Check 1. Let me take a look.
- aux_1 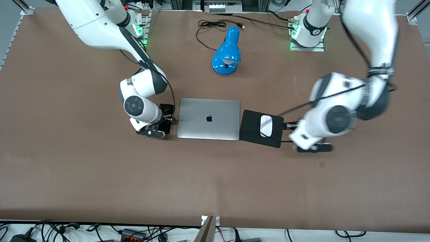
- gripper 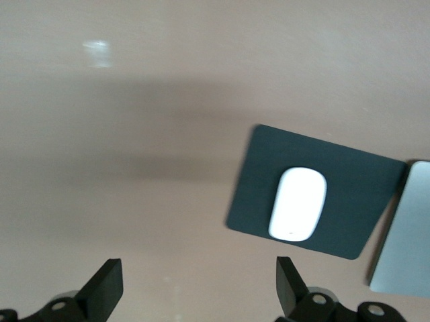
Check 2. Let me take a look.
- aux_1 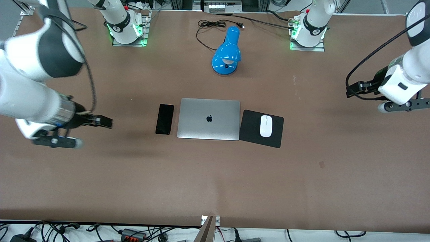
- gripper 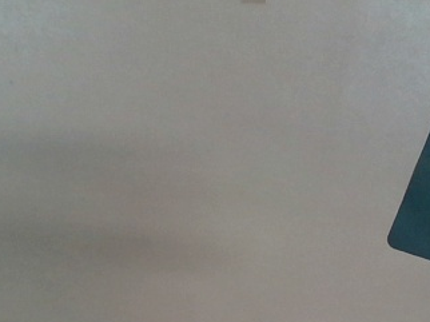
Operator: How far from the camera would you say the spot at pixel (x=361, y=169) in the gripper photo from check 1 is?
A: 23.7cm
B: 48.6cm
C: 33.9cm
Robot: C
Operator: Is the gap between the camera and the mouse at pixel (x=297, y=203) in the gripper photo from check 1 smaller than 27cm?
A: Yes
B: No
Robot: B
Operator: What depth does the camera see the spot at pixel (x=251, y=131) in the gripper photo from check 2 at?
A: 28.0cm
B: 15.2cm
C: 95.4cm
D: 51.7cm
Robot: D
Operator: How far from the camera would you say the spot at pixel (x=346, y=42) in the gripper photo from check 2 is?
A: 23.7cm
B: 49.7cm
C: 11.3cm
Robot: B
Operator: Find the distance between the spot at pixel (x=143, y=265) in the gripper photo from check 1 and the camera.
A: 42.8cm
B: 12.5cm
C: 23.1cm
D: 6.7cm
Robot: A
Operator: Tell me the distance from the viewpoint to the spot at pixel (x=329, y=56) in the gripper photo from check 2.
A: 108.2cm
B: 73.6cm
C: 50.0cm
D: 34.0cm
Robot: C
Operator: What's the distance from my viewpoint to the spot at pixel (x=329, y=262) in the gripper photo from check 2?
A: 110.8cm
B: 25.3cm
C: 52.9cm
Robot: C
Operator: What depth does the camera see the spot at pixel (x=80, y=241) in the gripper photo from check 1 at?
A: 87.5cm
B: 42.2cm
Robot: B
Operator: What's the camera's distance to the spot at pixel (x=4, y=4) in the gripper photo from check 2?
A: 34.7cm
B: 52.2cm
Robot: B
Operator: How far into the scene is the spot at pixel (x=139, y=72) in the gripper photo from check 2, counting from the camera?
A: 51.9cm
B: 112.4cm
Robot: A
